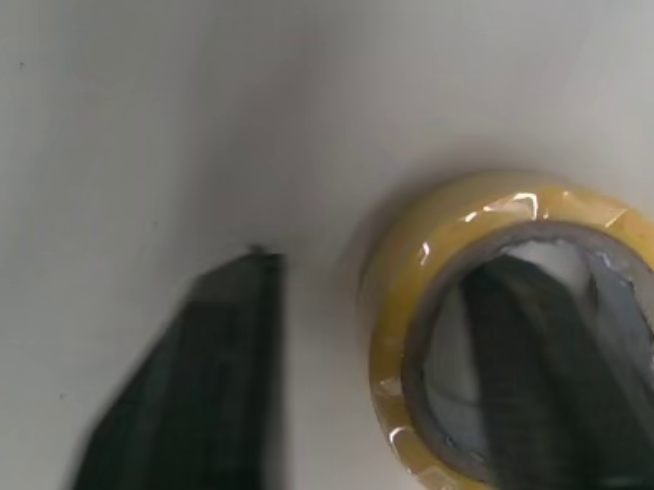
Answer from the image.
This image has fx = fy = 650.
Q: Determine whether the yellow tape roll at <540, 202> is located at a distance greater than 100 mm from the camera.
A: nope
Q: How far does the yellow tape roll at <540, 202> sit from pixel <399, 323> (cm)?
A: ~2.4 cm
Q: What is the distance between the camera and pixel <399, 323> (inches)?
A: ~3.4 in
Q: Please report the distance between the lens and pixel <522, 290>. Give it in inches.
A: ~3.2 in
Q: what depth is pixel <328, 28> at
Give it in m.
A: ~0.092 m
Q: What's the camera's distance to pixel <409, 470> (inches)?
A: ~3.8 in
